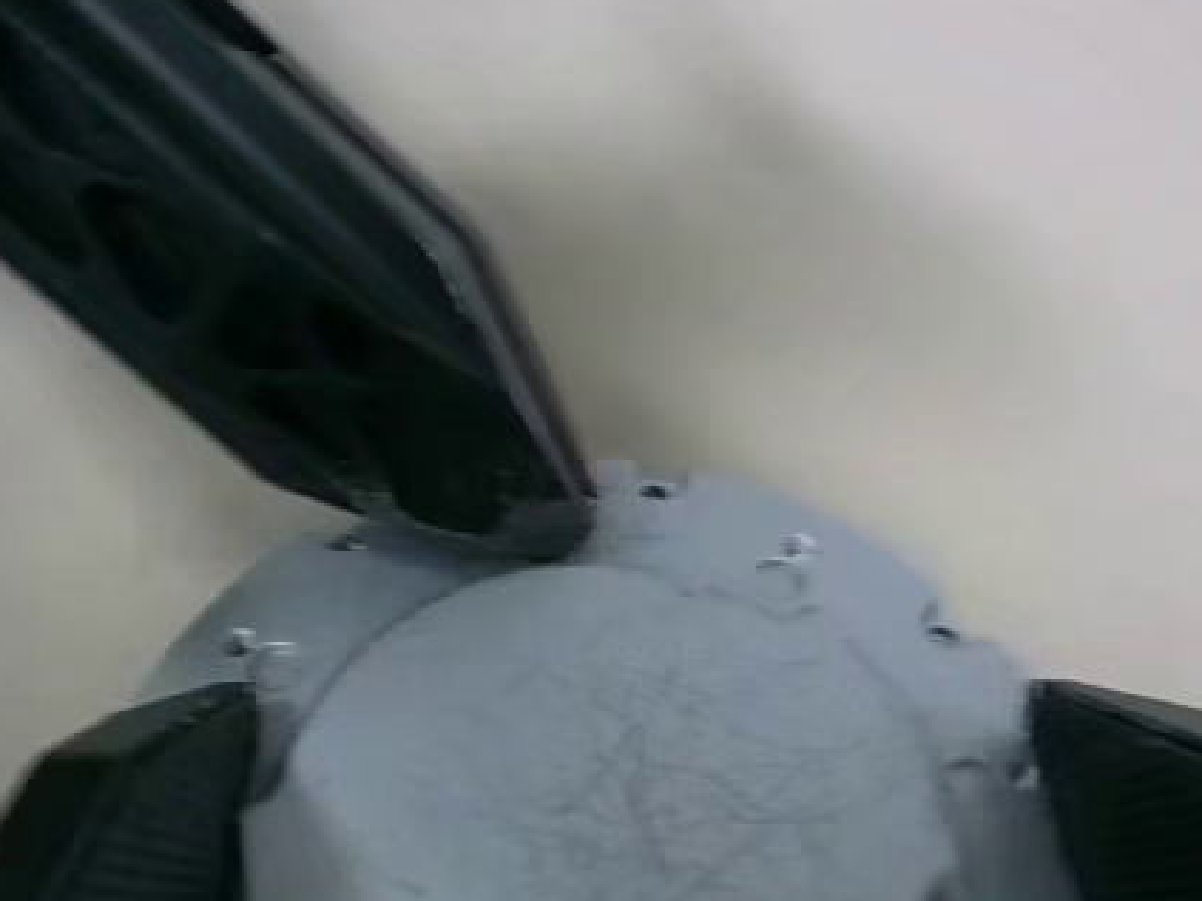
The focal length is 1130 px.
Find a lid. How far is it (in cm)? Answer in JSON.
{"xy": [52, 72], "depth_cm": 8.1}
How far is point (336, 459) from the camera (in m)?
0.103
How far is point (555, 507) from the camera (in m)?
0.101
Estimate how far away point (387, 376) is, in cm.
9.4
